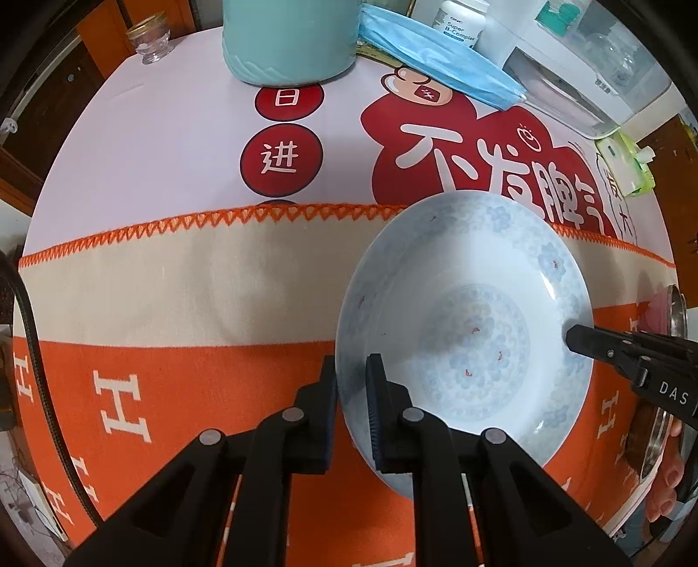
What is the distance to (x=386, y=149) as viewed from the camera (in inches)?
6.60

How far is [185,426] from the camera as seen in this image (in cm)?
12.3

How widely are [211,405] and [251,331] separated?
1.96 inches

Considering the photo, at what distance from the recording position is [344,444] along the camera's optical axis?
13.3 centimetres

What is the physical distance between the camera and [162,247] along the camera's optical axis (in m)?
0.137

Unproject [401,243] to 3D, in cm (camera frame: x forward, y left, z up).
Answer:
(12.9, -2.7, 2.6)

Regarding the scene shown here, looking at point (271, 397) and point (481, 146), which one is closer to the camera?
point (271, 397)

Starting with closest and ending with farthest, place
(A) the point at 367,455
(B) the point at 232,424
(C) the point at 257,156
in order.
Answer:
(A) the point at 367,455, (B) the point at 232,424, (C) the point at 257,156

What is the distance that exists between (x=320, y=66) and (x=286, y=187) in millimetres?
116

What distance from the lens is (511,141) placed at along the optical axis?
19.1 cm

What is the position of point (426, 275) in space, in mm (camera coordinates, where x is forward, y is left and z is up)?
(140, -42, 11)

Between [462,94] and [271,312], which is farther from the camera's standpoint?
[462,94]

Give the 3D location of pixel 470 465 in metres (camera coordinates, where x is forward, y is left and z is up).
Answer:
(0.064, -0.038, -0.052)

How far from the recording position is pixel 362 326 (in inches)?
4.93

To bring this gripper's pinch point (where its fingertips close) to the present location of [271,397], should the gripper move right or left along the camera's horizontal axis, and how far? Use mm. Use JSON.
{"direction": "left", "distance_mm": 40}

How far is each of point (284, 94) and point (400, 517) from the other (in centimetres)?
32.0

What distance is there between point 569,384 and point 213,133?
0.312m

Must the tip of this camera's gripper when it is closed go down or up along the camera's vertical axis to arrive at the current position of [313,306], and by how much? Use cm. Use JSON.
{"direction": "up", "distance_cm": 2.9}

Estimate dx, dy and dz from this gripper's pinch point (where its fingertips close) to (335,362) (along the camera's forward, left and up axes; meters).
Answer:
(-0.020, 0.005, 0.007)

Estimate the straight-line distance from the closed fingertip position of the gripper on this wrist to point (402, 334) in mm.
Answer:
33

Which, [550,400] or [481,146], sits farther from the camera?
[481,146]

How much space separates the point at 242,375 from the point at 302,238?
83mm

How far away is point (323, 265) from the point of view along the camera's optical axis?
14.8 cm

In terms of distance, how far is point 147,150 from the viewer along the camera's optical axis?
5.76 inches

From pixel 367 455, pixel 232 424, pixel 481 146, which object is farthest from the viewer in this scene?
pixel 481 146

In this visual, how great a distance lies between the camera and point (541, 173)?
0.189 metres
